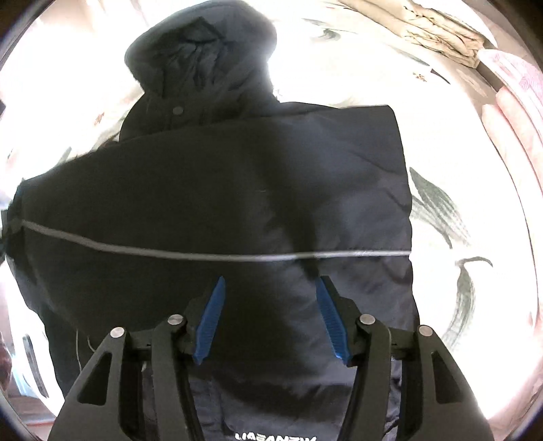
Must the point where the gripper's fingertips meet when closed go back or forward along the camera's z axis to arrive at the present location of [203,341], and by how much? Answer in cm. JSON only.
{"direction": "back", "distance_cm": 5.9}

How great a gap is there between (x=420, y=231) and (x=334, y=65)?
1.013 ft

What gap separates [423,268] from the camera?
0.554ft

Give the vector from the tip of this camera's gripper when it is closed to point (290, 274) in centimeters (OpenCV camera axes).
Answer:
(1.3, -0.1, 1.8)

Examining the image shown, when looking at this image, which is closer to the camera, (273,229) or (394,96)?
(273,229)

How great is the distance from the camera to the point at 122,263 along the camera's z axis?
14.5 centimetres

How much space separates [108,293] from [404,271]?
26.0cm

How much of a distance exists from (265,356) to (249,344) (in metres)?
0.015

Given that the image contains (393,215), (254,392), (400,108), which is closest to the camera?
(254,392)

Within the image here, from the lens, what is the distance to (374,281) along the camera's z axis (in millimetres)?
145

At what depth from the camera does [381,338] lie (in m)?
0.060

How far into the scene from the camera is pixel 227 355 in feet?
0.433

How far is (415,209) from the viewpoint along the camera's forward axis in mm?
189

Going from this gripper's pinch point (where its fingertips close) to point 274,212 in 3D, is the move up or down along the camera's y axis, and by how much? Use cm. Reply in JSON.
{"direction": "up", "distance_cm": 4.6}

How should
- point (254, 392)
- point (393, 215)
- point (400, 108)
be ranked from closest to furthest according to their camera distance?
point (254, 392), point (393, 215), point (400, 108)

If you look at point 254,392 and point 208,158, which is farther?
point 208,158

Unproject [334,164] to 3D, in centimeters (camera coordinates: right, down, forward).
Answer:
(5.4, -5.1, 16.6)

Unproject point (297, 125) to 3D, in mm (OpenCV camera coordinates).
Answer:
(24, -91, 175)

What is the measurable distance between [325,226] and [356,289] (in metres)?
0.055

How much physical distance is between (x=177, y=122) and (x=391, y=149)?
230 millimetres

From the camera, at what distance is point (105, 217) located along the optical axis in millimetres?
153

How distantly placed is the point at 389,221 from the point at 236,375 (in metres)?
0.175

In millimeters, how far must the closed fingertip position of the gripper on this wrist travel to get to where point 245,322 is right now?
40

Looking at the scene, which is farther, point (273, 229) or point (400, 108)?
point (400, 108)

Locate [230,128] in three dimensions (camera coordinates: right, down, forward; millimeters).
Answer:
(-37, -89, 176)

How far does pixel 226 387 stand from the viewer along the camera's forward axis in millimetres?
123

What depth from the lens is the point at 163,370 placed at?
4.6 centimetres
